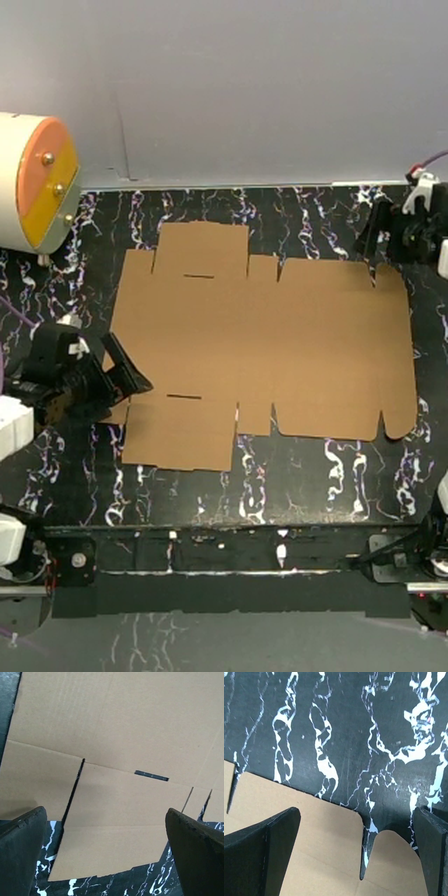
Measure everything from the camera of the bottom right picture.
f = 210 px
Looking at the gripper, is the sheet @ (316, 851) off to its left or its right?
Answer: Left
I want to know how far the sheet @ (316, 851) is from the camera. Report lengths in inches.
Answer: 7.8 inches
